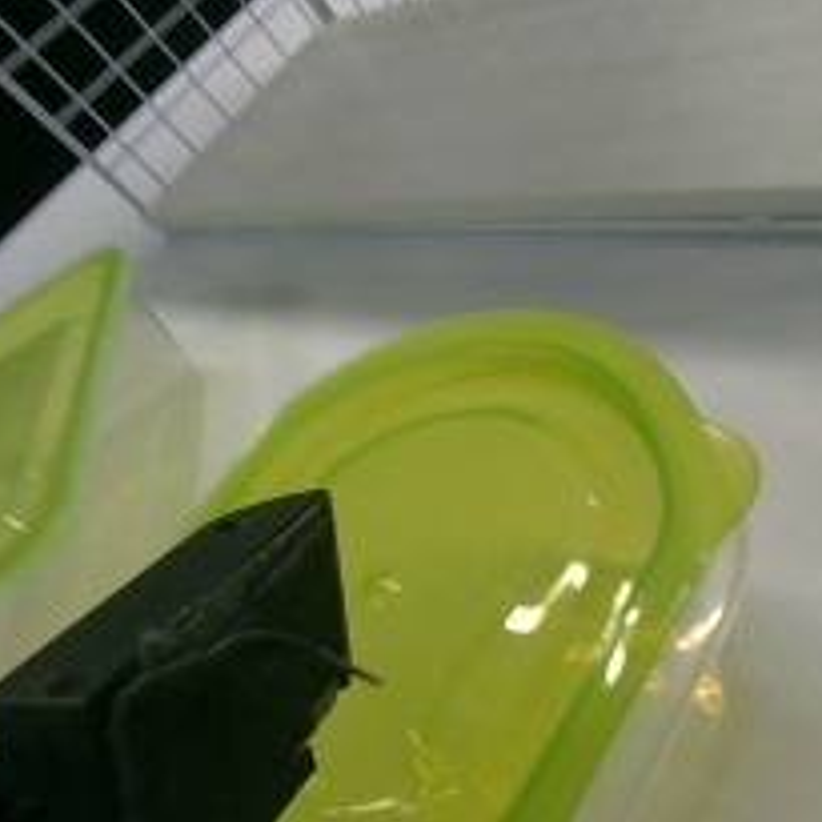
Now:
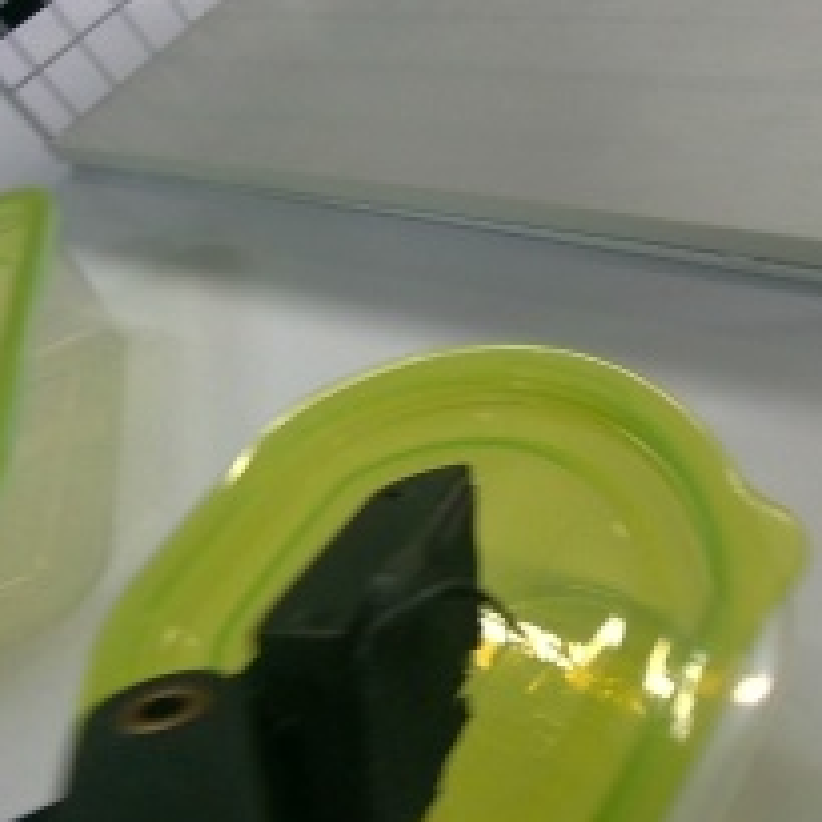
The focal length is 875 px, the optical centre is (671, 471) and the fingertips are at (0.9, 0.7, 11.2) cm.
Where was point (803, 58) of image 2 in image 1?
[815, 12]
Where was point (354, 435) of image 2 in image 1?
[344, 425]
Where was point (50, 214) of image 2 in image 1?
[122, 269]
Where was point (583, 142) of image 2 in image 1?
[608, 131]
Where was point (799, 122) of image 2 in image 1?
[811, 75]
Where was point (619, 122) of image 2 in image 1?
[642, 106]
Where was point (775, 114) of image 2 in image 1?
[788, 71]
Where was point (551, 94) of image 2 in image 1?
[580, 91]
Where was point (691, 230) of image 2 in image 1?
[709, 198]
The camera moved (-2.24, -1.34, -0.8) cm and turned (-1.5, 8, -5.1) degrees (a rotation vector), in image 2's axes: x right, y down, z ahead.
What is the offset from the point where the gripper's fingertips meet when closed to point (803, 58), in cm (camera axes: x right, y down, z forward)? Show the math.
Match in image 1: (815, 12)
Lens distortion: small
Without the rotation = (815, 12) rotated by (1.5, -8, 5.1) degrees = (734, -1)
Parallax in x = 734 − 803 = -69 px
Pixels from centre = 734 − 671 = 63 px
Depth = (focal length × move right − pixels from centre × move ahead) / parallax = (875 × (-2.24) − 63 × (-0.8)) / (-69) = (-1960 − (-50.4)) / (-69) = -1909.6 / (-69) = 27.7 cm
Right of the camera = (x − centre x) × depth / focal length = (803 − 671) × 27.7 / 875 = 4.2 cm
Down from the camera = (y − centre y) × depth / focal length = (58 − 471) × 27.7 / 875 = -13.1 cm
Offset = (right, down, depth) − fingertips = (4.2, -13.1, 27.7) − (0.9, 0.7, 11.2) = (3.3, -13.8, 16.5) cm
Between the fingers? no
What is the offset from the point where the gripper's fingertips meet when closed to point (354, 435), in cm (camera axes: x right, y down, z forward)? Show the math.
Match in image 1: (344, 425)
Lens distortion: small
Without the rotation = (344, 425) rotated by (1.5, -8, 5.1) degrees = (202, 362)
Parallax in x = 202 − 354 = -152 px
Pixels from centre = 202 − 671 = -469 px
Depth = (focal length × move right − pixels from centre × move ahead) / parallax = (875 × (-2.24) − (-469) × (-0.8)) / (-152) = (-1960 − 375.2) / (-152) = -2335.2 / (-152) = 15.4 cm
Right of the camera = (x − centre x) × depth / focal length = (354 − 671) × 15.4 / 875 = -5.6 cm
Down from the camera = (y − centre y) × depth / focal length = (435 − 471) × 15.4 / 875 = -0.6 cm
Offset = (right, down, depth) − fingertips = (-5.6, -0.6, 15.4) − (0.9, 0.7, 11.2) = (-6.5, -1.3, 4.2) cm
Between the fingers? no
